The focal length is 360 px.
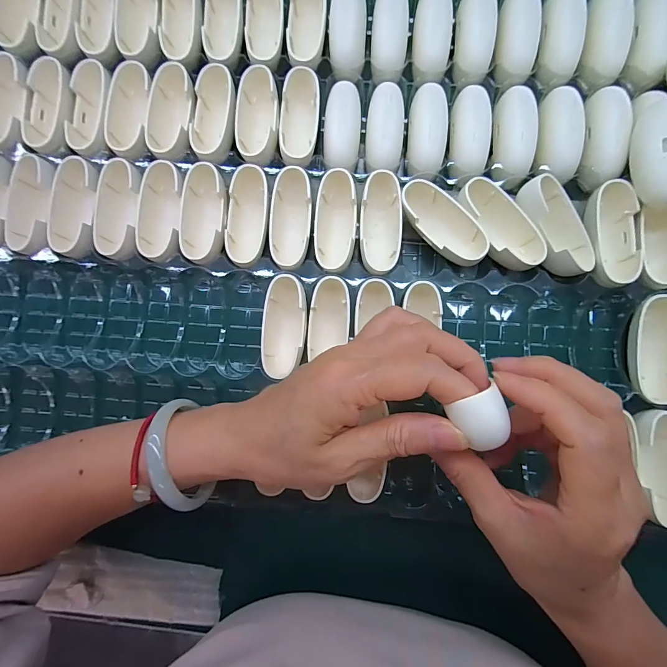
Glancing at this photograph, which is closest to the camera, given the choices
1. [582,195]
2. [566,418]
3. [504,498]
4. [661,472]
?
[566,418]

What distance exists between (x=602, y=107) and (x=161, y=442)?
0.350m

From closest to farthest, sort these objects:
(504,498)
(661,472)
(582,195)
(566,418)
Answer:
(566,418) < (504,498) < (661,472) < (582,195)

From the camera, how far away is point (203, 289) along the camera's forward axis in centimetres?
27.2

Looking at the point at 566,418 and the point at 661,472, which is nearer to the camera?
the point at 566,418

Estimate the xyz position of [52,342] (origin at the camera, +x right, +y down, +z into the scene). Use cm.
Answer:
(-21.0, 0.7, 27.1)

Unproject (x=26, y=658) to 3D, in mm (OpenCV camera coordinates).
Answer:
(-158, 167, 186)

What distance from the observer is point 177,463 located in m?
0.183

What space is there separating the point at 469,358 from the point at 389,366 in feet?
0.144

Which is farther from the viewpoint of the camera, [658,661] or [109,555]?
[109,555]

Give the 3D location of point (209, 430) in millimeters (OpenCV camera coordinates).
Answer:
(-62, 49, 183)

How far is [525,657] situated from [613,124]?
1.148 ft

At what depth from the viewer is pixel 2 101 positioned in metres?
0.274

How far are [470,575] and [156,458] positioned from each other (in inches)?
8.93

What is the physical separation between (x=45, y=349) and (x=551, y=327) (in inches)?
14.66

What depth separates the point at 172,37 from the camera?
0.282 m

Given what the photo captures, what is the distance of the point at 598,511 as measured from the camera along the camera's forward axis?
143 millimetres

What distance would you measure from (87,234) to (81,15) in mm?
172

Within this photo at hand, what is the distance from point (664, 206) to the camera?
229 millimetres

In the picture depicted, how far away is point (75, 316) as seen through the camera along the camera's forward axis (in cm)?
27.7

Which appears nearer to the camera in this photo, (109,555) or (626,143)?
(626,143)

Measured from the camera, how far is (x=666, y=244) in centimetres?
24.6

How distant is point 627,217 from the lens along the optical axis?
24.6 cm
